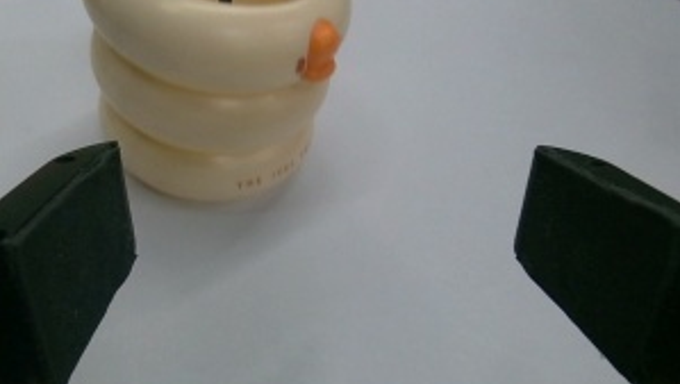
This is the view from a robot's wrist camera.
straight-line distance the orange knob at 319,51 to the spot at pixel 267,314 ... 0.106 metres.
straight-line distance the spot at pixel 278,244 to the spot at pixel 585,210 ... 0.156 metres.
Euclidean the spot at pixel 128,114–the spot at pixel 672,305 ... 0.180 metres.
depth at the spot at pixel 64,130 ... 0.232 metres.
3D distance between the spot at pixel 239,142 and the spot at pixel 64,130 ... 0.102 metres.
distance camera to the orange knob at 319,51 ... 0.176 metres.
